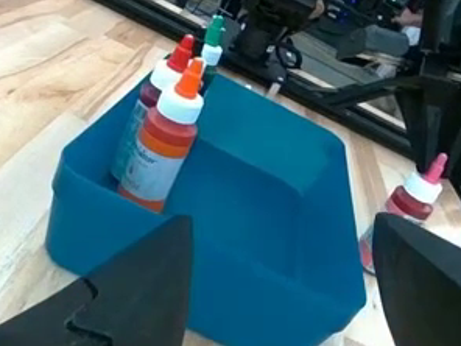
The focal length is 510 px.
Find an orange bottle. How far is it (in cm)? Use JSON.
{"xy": [167, 133], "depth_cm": 32.1}
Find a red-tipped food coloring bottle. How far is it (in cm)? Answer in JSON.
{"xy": [413, 198], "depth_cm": 41.3}
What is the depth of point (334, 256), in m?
0.346
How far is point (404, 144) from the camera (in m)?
0.773
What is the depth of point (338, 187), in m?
0.418
